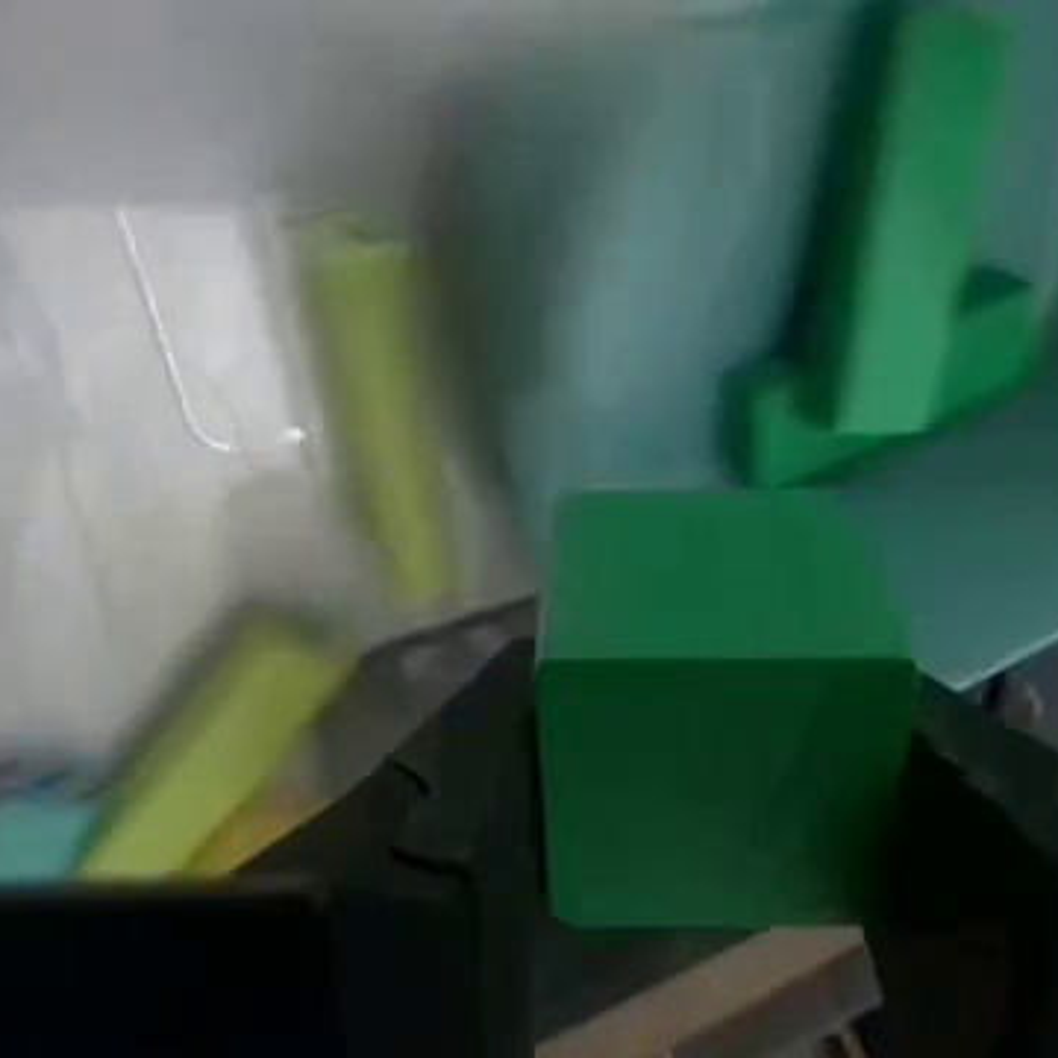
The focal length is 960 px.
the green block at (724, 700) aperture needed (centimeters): 3.0
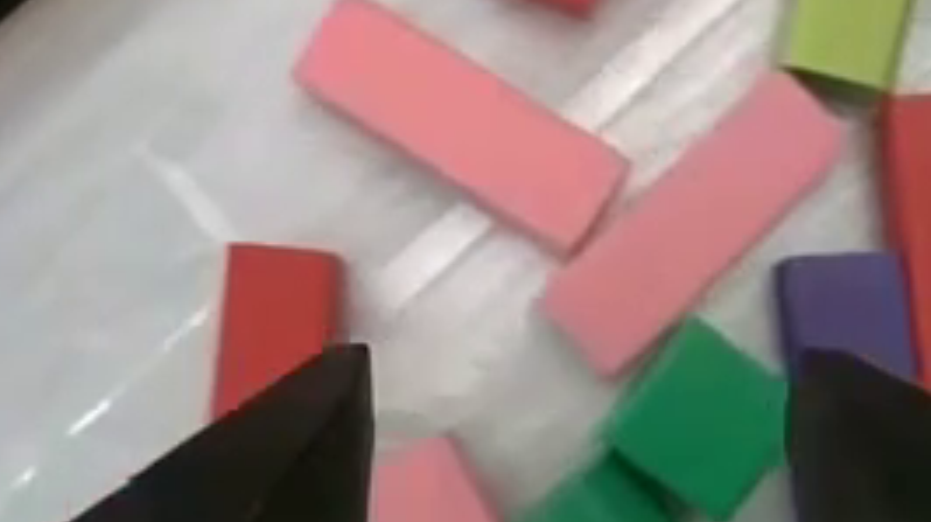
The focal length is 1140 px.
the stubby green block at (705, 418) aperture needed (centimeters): 3.1
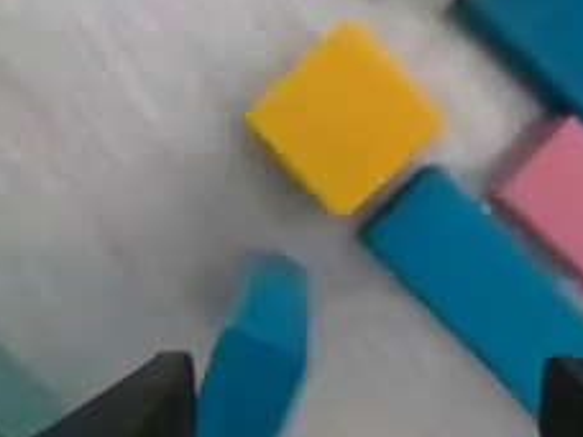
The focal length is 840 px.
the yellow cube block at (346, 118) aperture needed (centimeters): 3.1
